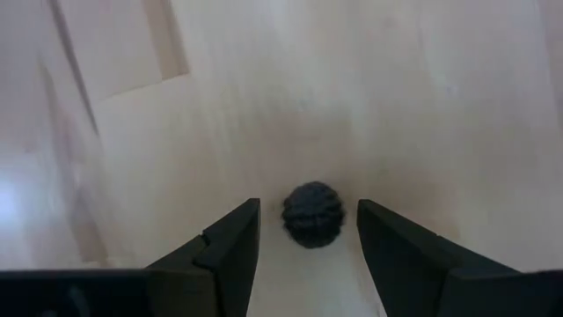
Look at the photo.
To fit around the small dark berry, the fingers should spread 22 millimetres.
The small dark berry is at a depth of 102 millimetres.
